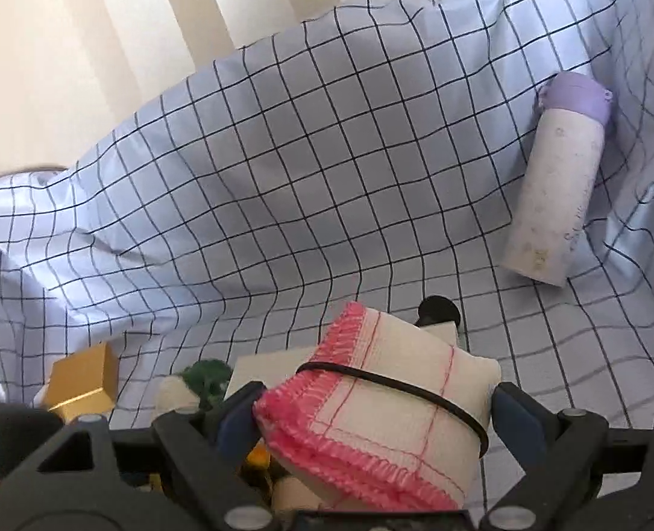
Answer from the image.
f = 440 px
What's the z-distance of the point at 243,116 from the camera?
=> 16.8in
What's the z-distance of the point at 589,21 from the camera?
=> 12.7in
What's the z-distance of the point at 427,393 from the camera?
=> 4.4in
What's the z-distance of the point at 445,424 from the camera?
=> 4.2in
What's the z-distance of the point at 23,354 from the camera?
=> 18.7in
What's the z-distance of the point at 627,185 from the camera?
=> 11.2in
